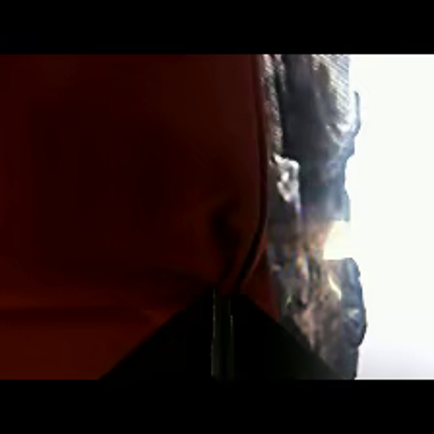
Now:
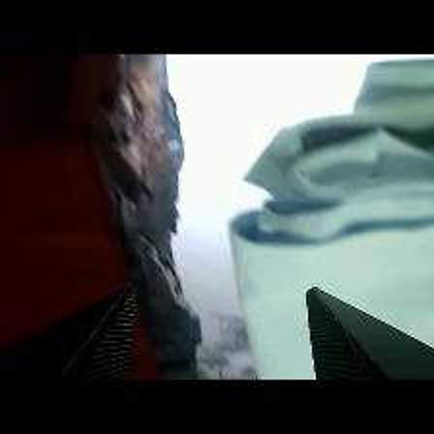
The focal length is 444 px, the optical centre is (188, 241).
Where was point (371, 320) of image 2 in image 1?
on the gripper
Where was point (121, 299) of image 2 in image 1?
on the gripper
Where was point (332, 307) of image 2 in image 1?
on the gripper
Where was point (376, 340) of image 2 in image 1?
on the gripper
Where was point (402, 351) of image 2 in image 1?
on the gripper
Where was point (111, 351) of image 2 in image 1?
on the gripper
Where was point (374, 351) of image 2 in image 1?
on the gripper
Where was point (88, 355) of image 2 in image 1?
on the gripper
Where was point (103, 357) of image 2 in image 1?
on the gripper
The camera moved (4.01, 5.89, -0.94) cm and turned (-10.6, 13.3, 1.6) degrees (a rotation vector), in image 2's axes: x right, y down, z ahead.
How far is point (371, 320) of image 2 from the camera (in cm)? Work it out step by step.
Same point in image 1: it moves with the camera, so can't triangulate
Depth by eye ≈ 14.0 cm
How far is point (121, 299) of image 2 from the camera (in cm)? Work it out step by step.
Same point in image 1: it moves with the camera, so can't triangulate
Depth by eye ≈ 16.0 cm
